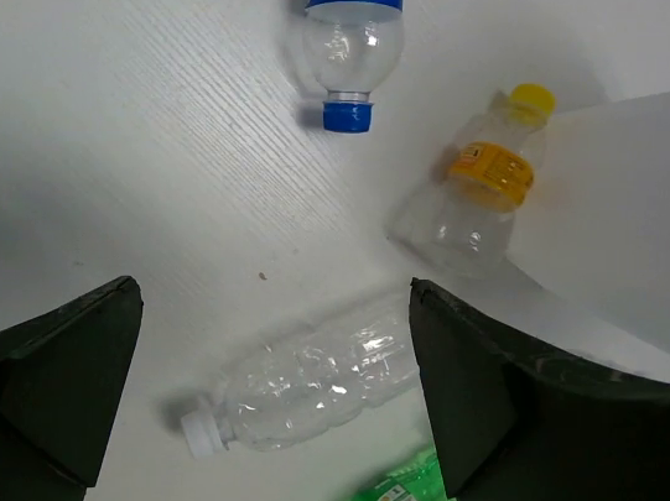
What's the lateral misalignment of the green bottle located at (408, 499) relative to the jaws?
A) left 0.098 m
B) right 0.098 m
B)
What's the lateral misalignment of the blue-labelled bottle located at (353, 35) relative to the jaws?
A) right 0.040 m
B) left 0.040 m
A)
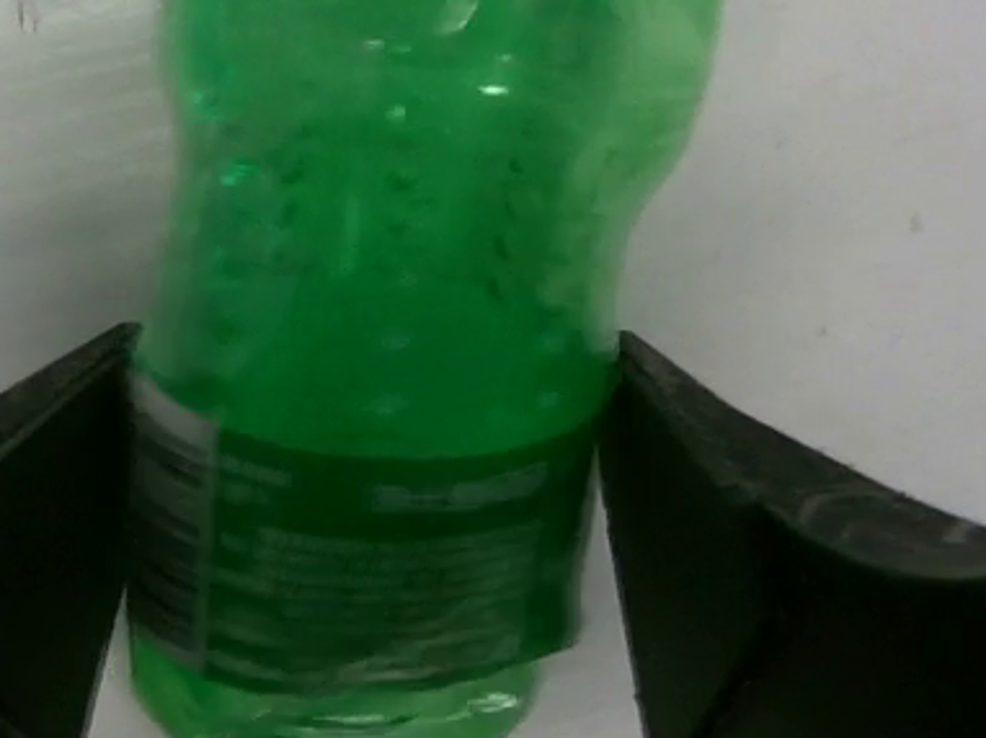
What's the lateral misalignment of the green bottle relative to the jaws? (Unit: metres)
right 0.008 m
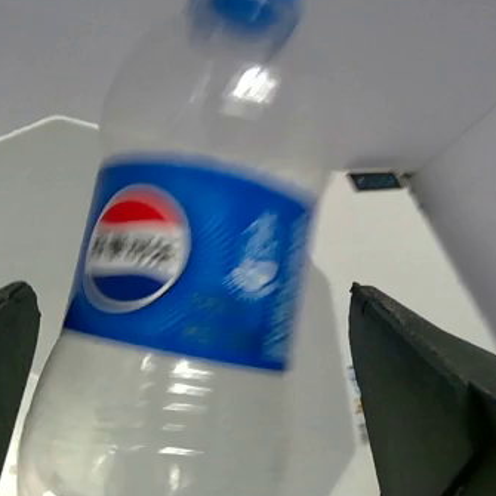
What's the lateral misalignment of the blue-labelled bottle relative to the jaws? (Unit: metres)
left 0.006 m
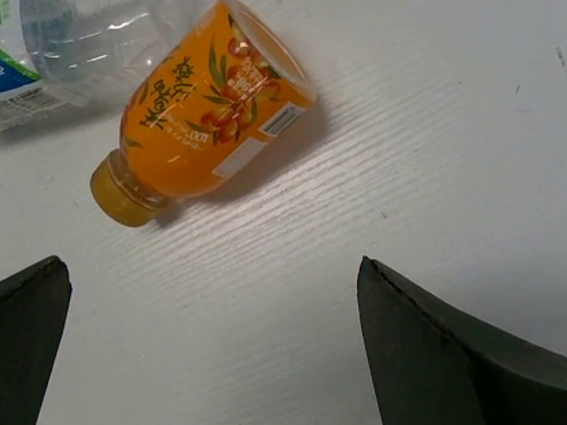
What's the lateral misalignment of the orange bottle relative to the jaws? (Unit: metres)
right 0.003 m
